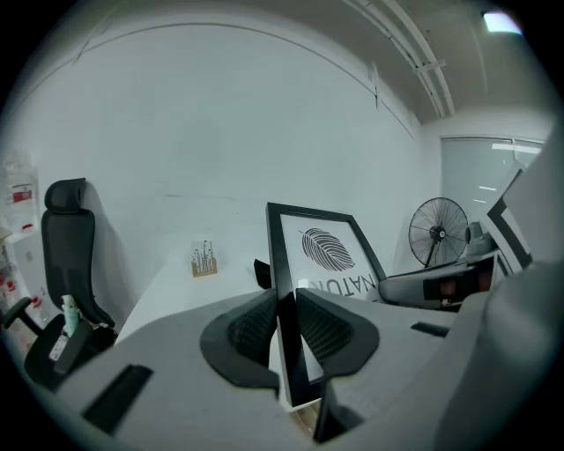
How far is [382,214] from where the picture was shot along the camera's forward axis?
1.049 m

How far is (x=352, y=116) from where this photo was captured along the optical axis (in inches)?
28.35

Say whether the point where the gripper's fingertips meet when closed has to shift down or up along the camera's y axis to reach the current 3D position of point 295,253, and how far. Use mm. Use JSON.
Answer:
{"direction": "up", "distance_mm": 23}

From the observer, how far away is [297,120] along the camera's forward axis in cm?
60.3

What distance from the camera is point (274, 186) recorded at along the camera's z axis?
64.8 cm

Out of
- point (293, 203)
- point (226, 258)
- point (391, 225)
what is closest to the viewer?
point (226, 258)

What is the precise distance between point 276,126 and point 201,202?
1.683ft

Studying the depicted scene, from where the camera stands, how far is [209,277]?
0.498 metres

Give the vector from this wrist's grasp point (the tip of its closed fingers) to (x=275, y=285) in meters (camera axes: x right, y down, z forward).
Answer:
(-0.015, 0.002, 0.004)

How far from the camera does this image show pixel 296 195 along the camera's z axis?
70.3 cm

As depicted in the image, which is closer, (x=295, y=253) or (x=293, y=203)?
(x=295, y=253)

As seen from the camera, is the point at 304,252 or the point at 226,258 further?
the point at 226,258

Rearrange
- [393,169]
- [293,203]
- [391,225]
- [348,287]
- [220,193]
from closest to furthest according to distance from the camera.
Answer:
[348,287], [220,193], [293,203], [393,169], [391,225]

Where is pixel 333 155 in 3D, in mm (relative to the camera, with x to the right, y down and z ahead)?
(310, -423, 732)

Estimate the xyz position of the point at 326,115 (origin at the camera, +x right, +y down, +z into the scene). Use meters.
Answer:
(0.265, -0.660, 0.653)

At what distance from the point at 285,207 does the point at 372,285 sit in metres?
0.146

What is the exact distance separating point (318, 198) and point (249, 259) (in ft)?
1.696

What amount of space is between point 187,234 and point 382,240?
154.6 centimetres

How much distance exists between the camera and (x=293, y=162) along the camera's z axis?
653 millimetres

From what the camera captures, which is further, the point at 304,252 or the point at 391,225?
the point at 391,225

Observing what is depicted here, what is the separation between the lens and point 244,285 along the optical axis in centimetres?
48.9

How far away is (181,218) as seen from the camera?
516 mm

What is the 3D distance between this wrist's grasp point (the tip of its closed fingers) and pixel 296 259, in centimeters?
3.1

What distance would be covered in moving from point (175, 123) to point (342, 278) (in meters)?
0.786

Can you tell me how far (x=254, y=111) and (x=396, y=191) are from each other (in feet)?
4.641

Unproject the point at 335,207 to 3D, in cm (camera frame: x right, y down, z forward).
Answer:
(33.8, -11.1, 82.0)

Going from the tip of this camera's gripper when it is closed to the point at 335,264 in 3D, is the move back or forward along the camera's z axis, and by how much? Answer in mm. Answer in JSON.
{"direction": "forward", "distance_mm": 31}
